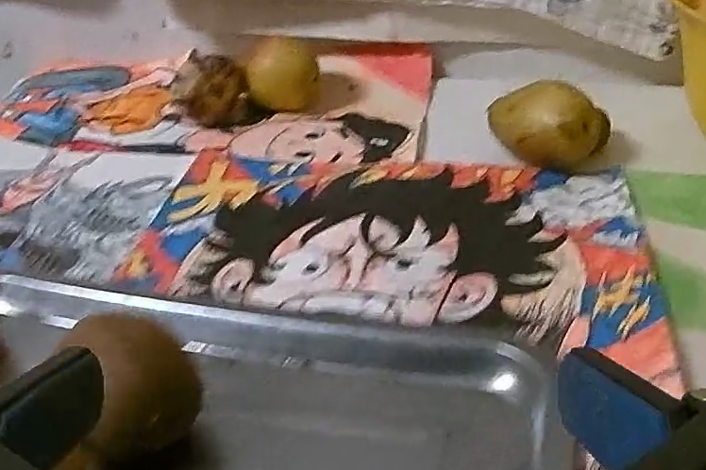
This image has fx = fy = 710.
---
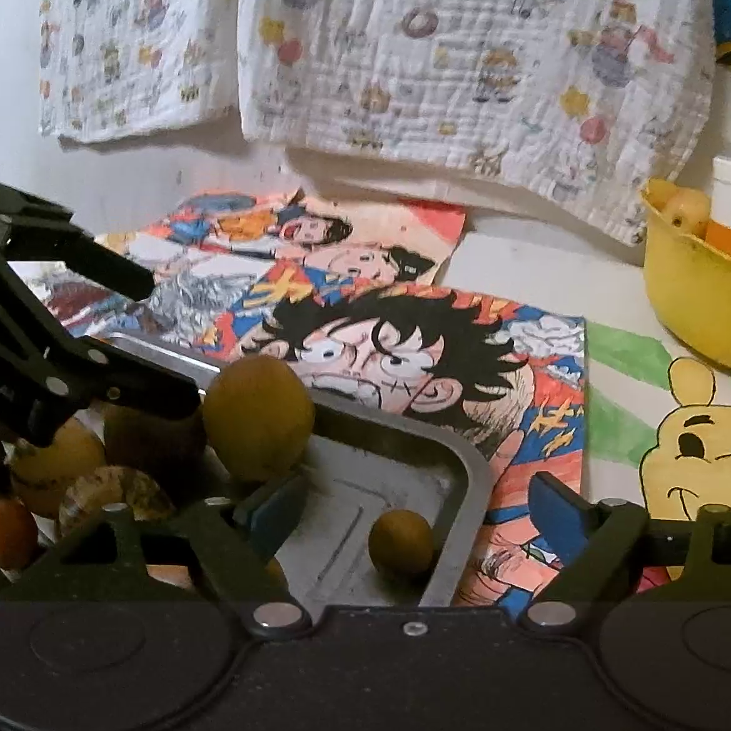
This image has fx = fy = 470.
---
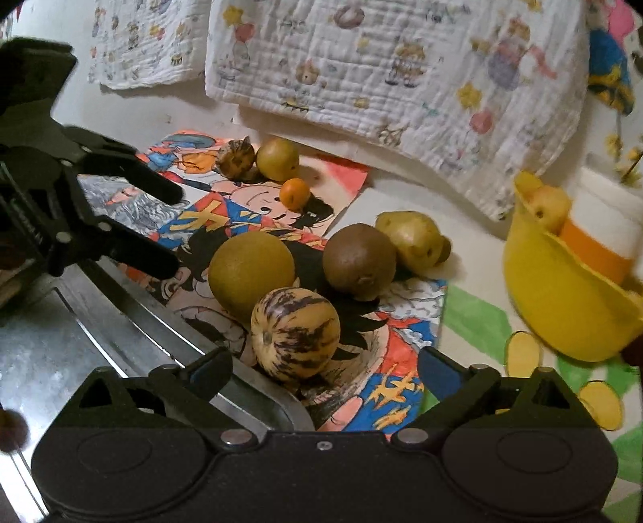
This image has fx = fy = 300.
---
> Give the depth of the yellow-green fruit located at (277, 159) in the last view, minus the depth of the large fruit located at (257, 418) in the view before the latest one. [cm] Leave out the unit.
14.6
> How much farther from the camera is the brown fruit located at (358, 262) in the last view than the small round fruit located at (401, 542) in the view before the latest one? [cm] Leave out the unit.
3.7
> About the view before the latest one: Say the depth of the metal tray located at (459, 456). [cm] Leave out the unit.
22.0
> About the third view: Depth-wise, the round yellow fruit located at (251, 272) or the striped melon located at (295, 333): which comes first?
striped melon
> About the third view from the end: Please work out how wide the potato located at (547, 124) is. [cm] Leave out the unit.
6.0
